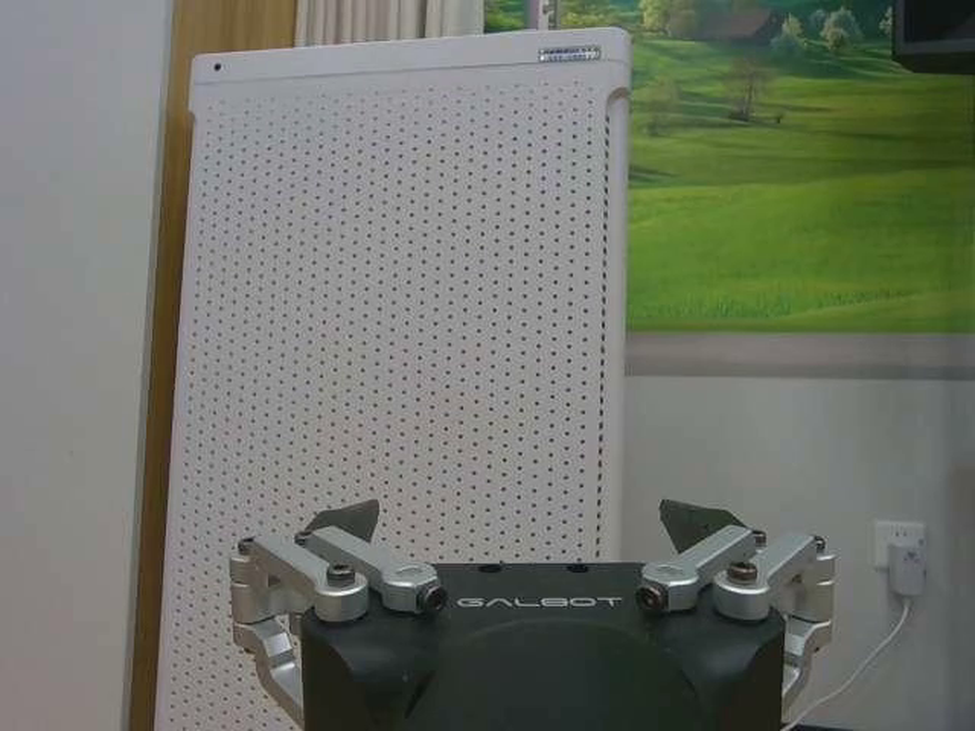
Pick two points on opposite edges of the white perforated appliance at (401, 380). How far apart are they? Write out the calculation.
Real size: about 53.6 cm
Opposite edges: (178, 374), (622, 386)
Apparent size = sqrt((622 - 178)^2 + (386 - 374)^2) = 444 px
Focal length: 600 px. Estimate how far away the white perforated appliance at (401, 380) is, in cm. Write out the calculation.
Distance from the camera = focal length * real size / apparent size = 600 * 53.6 / 444 = 72.4 cm
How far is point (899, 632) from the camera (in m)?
1.060
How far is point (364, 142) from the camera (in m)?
0.714
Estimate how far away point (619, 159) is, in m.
0.677
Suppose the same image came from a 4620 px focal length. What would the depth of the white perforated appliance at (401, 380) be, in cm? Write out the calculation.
Distance from the camera = focal length * real size / apparent size = 4620 * 53.6 / 444 = 557.7 cm
